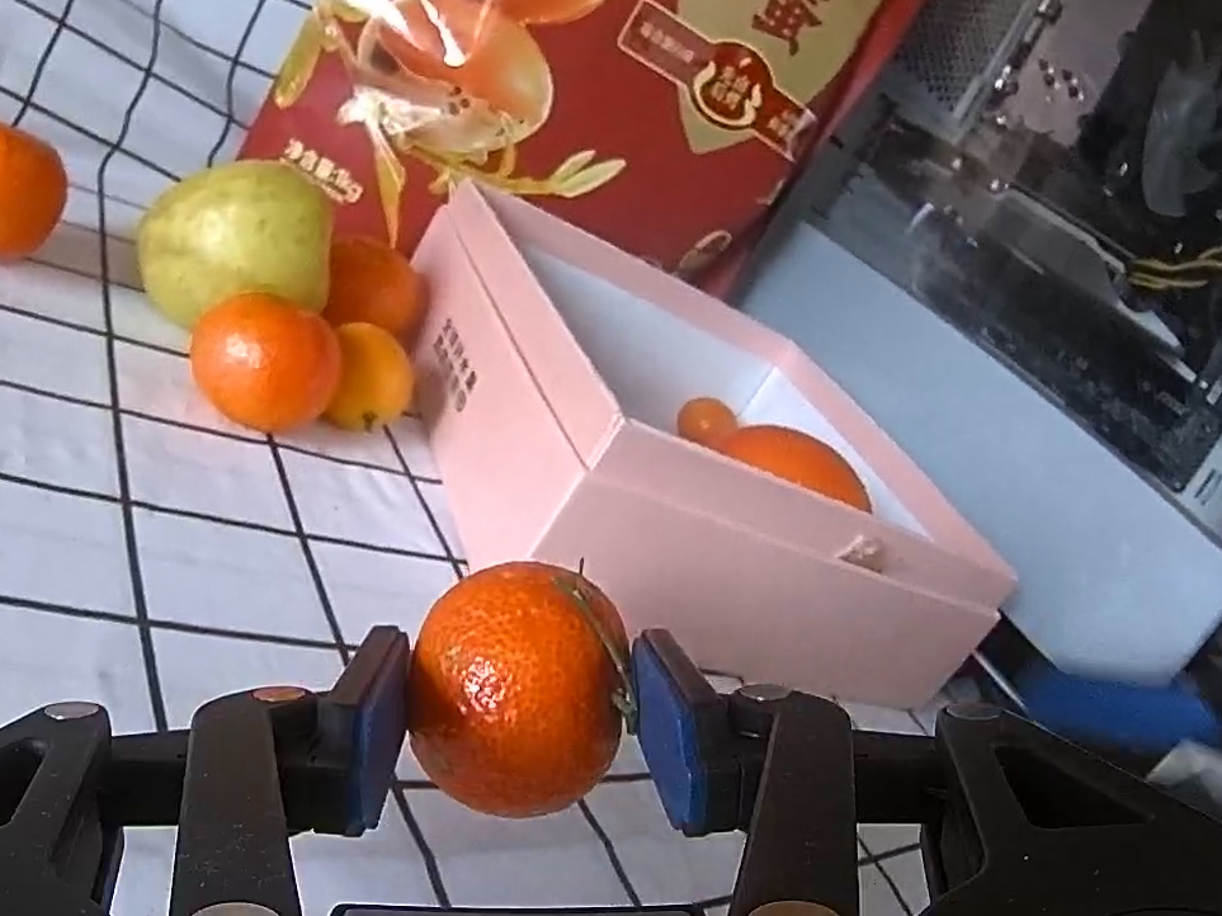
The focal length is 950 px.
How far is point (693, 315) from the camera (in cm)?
44.5
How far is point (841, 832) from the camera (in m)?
0.073
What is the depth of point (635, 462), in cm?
23.5
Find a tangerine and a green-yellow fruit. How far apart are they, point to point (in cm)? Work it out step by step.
Tangerine: pixel (513, 714), depth ≈ 13.4 cm
Green-yellow fruit: pixel (239, 227), depth ≈ 27.1 cm
Difference in the image plane ≈ 12.9 cm
Depth difference = 27.1 - 13.4 = 13.7 cm
Straight-line distance = sqrt(difference in the image plane^2 + depth difference^2) = sqrt(12.9^2 + 13.7^2) = 18.8 cm
